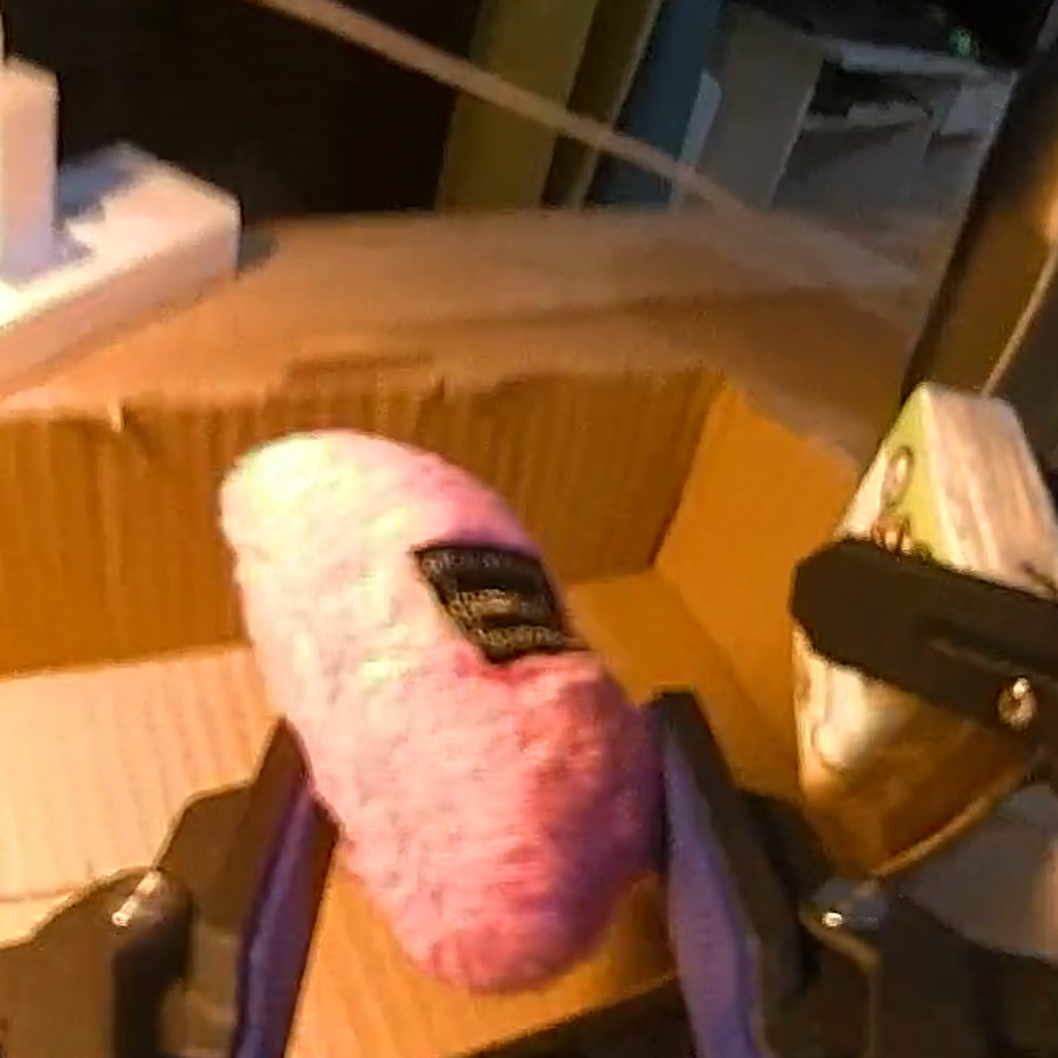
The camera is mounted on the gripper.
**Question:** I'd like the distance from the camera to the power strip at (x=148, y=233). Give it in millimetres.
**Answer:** about 310 mm

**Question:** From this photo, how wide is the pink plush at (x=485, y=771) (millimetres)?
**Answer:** about 32 mm

